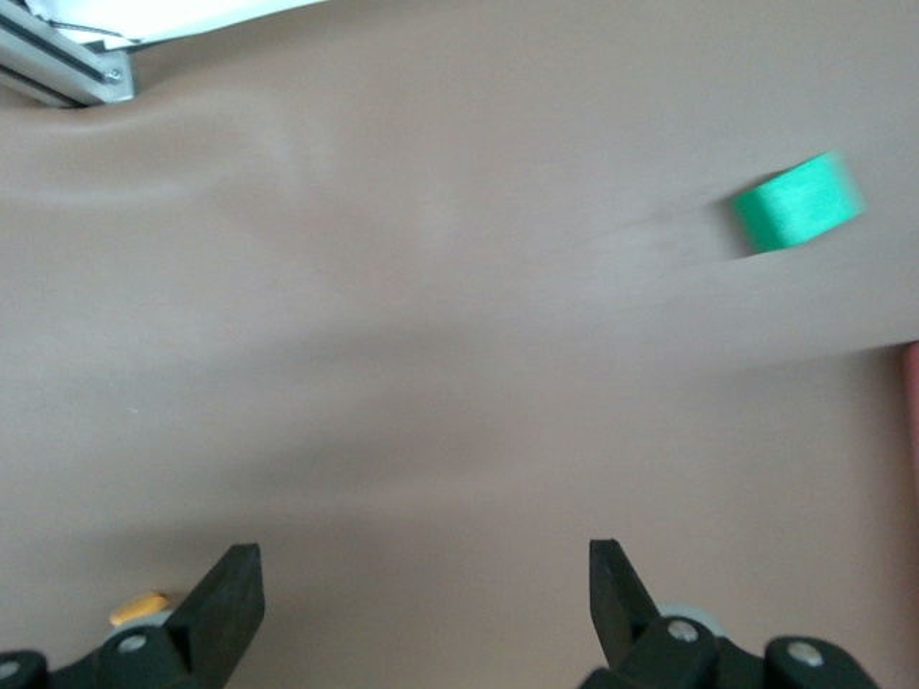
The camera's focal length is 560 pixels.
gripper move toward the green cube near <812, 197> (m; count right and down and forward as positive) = 0.253, -0.137, 0.230
